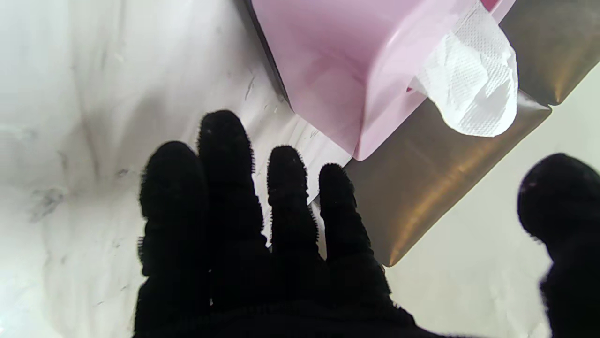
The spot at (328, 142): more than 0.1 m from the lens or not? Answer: yes
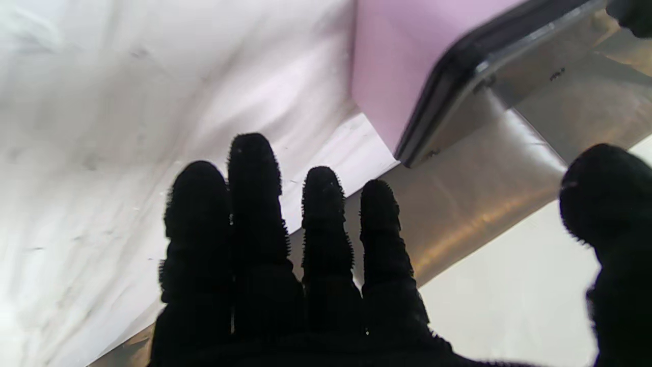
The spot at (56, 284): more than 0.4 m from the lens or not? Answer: no
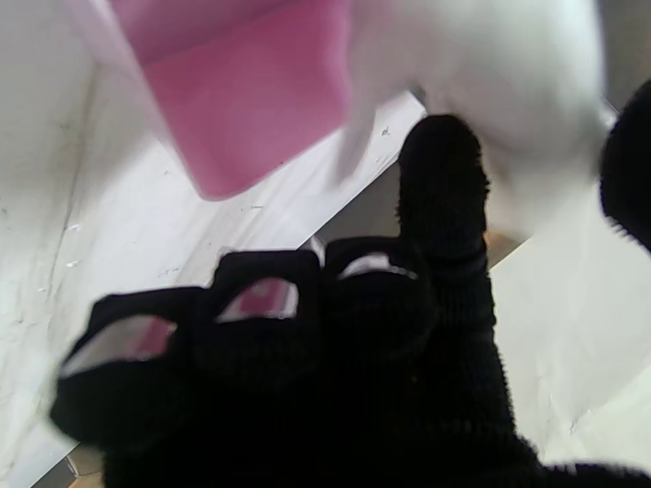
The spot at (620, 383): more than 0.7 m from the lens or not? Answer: no
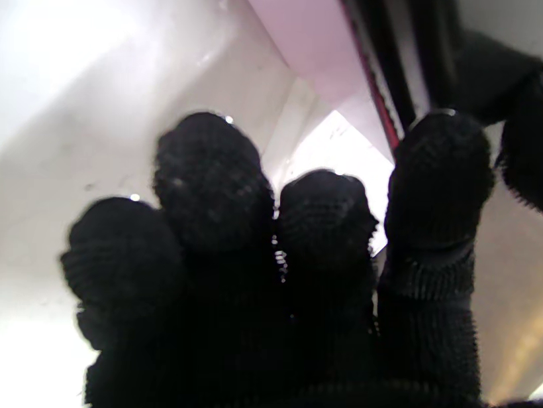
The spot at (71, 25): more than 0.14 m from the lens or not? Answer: no
